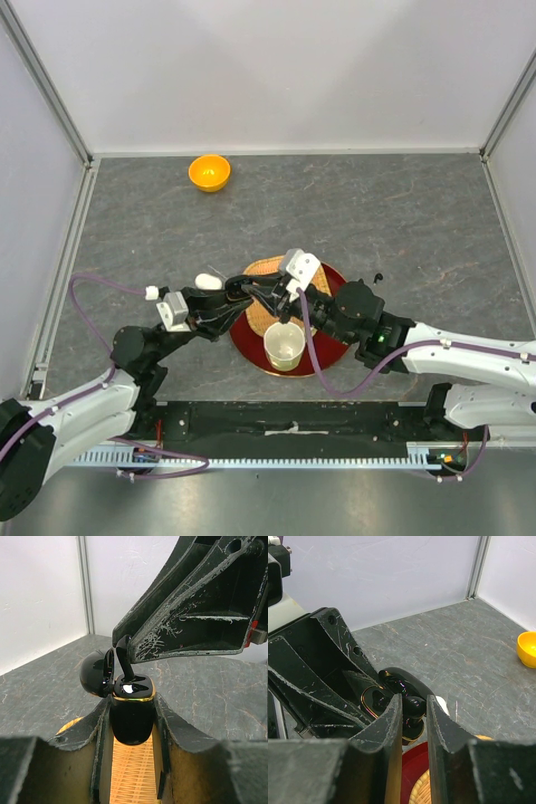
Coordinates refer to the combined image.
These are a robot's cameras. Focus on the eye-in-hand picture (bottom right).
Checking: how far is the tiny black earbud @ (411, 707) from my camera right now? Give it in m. 0.143
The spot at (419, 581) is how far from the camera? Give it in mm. 737
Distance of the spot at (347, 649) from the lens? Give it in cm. 18.7
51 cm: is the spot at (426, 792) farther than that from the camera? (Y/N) N
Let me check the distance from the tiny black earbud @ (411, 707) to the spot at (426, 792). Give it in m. 0.248
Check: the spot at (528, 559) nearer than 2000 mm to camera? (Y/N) Y
